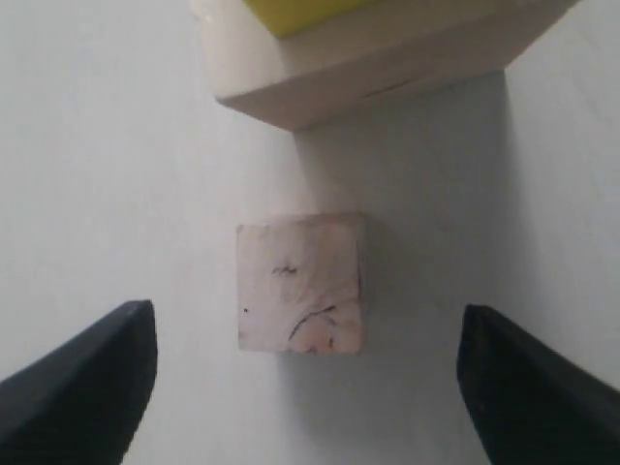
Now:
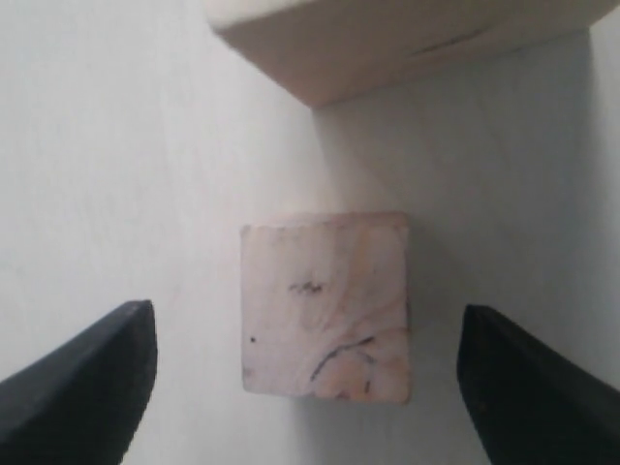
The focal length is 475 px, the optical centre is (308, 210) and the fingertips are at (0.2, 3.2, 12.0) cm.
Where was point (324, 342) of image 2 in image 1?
[298, 311]
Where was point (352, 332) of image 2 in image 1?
[318, 303]
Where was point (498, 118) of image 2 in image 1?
[435, 139]
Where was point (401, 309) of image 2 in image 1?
[354, 284]
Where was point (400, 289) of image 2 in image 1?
[353, 269]
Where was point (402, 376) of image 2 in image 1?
[356, 333]
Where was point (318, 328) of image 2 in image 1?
[294, 301]
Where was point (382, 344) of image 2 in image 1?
[341, 310]
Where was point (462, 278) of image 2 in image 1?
[411, 262]
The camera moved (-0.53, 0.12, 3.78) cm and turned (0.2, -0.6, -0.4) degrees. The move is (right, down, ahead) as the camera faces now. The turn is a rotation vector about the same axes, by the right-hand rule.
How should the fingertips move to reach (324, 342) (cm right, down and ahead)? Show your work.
Match in image 1: (298, 311)
Lens distortion: small
With the camera's turn undone = (298, 311) rotated by (-0.2, 0.6, 0.4) degrees = (302, 313)
Parallax in y = 313 - 342 = -29 px
Pixels from centre = 313 - 210 = 103 px
Depth = (focal length * move down - pixels from centre * move ahead) / parallax = (475 * 0.12 - 103 * 3.78) / (-29) = (57 - 389.34) / (-29) = -332.34 / (-29) = 11.5 cm
Right of the camera = (x - centre x) * depth / focal length = (324 - 308) * 11.5 / 475 = 0.4 cm
Down from the camera = (y - centre y) * depth / focal length = (342 - 210) * 11.5 / 475 = 3.2 cm
From the fingertips = (right, down, depth) - fingertips = (0.4, 3.2, 11.5) - (0.2, 3.2, 12.0) = (0.2, 0.0, -0.5) cm
Between the fingers? yes
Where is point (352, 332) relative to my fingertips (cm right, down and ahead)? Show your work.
Match in image 1: (318, 303)
Lens distortion: small
With the camera's turn undone = (318, 303) rotated by (-0.2, 0.6, 0.4) degrees = (322, 305)
Parallax in x = 322 - 352 = -30 px
Pixels from centre = 322 - 308 = 14 px
Depth = (focal length * move right - pixels from centre * move ahead) / parallax = (475 * (-0.53) - 14 * 3.78) / (-30) = (-251.75 - 52.92) / (-30) = -304.67 / (-30) = 10.2 cm
Right of the camera = (x - centre x) * depth / focal length = (352 - 308) * 10.2 / 475 = 0.9 cm
Down from the camera = (y - centre y) * depth / focal length = (332 - 210) * 10.2 / 475 = 2.6 cm
From the fingertips = (right, down, depth) - fingertips = (0.9, 2.6, 10.2) - (0.2, 3.2, 12.0) = (0.7, -0.6, -1.8) cm
Between the fingers? maybe
